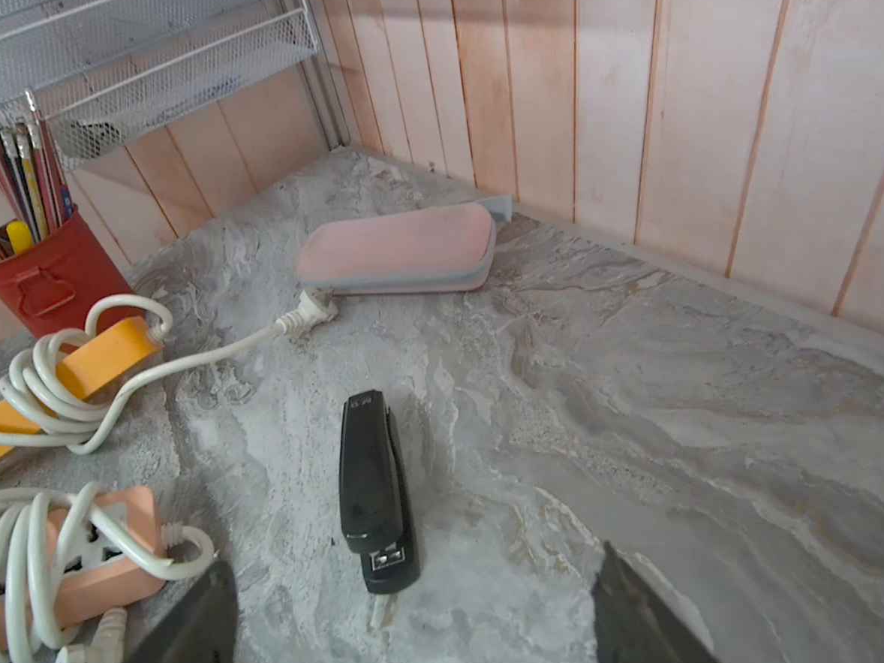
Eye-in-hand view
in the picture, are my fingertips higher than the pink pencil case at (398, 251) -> no
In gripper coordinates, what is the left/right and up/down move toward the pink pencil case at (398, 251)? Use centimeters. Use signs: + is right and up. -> [-2.1, -6.3]
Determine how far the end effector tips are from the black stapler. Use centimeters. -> 16.2
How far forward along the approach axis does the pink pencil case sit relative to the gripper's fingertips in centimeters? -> 32.7
